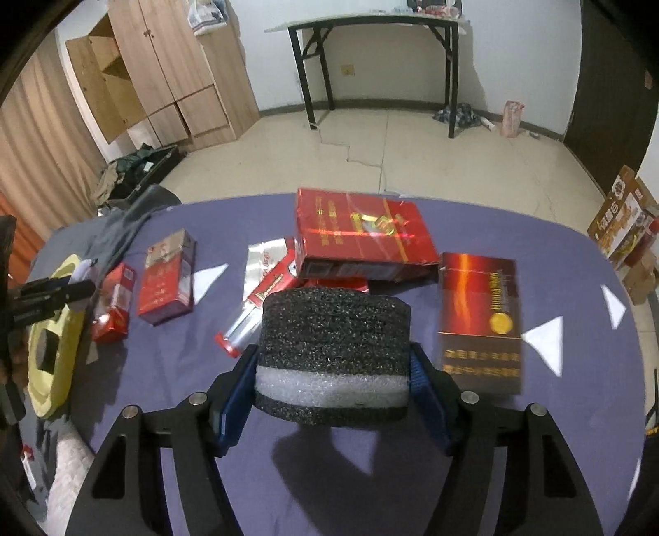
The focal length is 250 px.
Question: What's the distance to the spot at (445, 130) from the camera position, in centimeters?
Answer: From where the picture was taken, the spot at (445, 130) is about 117.7 centimeters away.

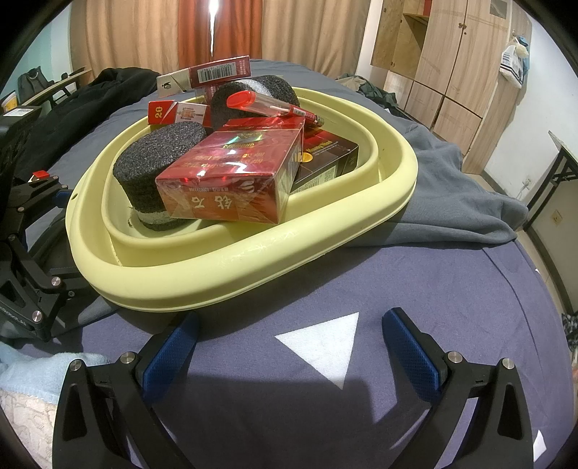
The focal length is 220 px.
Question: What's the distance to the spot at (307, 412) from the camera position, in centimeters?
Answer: From where the picture was taken, the spot at (307, 412) is about 8.7 centimeters away.

